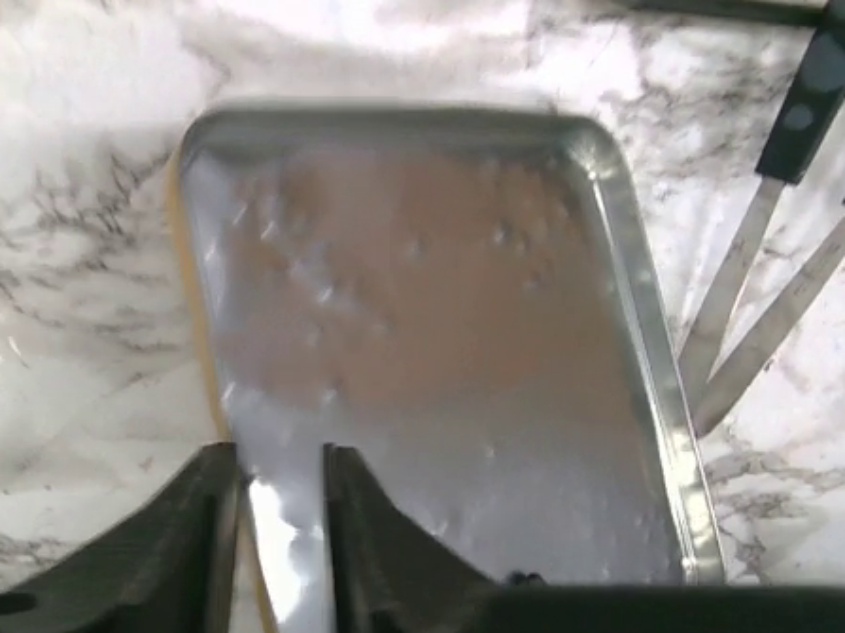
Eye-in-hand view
Query: Which way must you shift to be aligned with the silver foil tray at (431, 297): left or right?
A. left B. right
Result: B
Query: Along the gripper's pointing direction, would the silver foil tray lie beyond a 3.6 centimetres advance?
A. No B. Yes
Result: B
